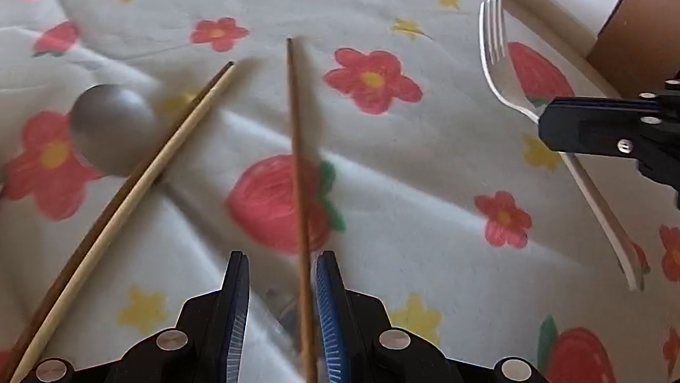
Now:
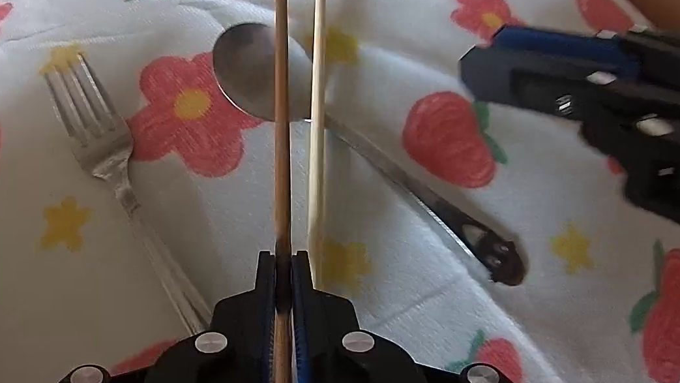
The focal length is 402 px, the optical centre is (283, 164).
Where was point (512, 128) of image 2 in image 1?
[360, 193]
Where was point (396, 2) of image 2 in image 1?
[267, 63]
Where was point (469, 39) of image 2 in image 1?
[337, 100]
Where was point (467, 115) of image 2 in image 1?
[303, 179]
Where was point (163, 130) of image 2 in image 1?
[29, 175]
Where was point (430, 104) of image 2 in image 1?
[267, 167]
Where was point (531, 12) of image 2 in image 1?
[426, 71]
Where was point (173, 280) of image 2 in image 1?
[8, 300]
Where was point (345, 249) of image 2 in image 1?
[145, 297]
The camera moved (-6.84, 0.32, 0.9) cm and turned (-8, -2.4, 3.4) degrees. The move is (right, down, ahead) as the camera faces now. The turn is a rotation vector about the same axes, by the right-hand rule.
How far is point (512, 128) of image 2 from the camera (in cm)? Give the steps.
In image 1: (360, 193)
Lens distortion: too large to triangulate
Depth by eye ≈ 17.2 cm
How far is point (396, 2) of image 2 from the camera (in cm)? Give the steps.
In image 1: (267, 63)
Lens distortion: too large to triangulate
Depth by eye ≈ 20.8 cm
